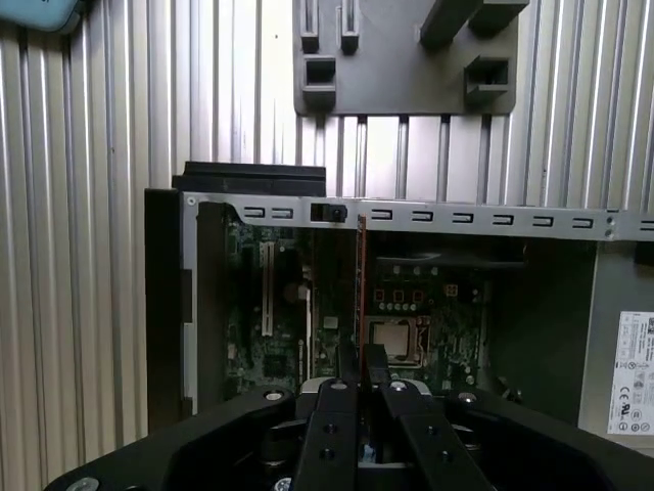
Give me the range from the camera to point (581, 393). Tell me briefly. Roughly 24.7 cm.
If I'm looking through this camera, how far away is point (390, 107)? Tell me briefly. Close to 37.3 cm.
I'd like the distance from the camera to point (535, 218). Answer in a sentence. Its depth is about 21.9 cm.
